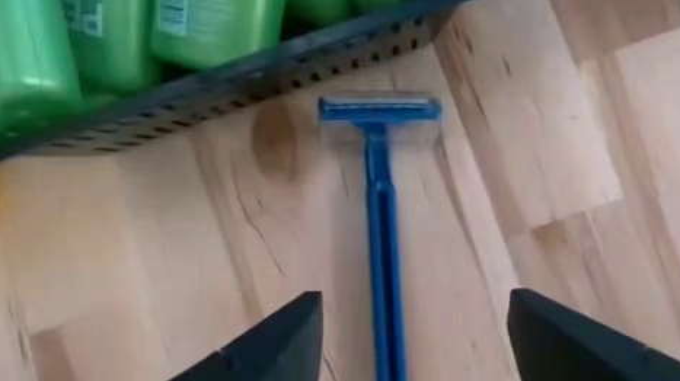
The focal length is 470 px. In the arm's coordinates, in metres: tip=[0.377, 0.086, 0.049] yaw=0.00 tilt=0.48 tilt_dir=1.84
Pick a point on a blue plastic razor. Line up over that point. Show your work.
Blue plastic razor: pixel (382, 255)
Where the gripper would land: (432, 296)
Offset right in the image ≈ -0.017 m
Offset up in the image ≈ 0.013 m
Image right, in the arm's axes = (cos(yaw), sin(yaw)) = (cos(0.00), sin(0.00)) = (1.000, 0.000)
Image up, in the arm's axes = (-sin(yaw), cos(yaw)) = (0.000, 1.000)
Move = offset right × image right + offset up × image up = -0.017 × (1.000, 0.000) + 0.013 × (0.000, 1.000) = (-0.017, 0.013) m
New position = tip + move = (0.377, 0.086) + (-0.017, 0.013) = (0.360, 0.099) m
Distance to move = √((-0.017)² + 0.013²) = 0.021 m
Lined up to begin with (within 0.02 m)? 0.021 ≥ 0.02, so no
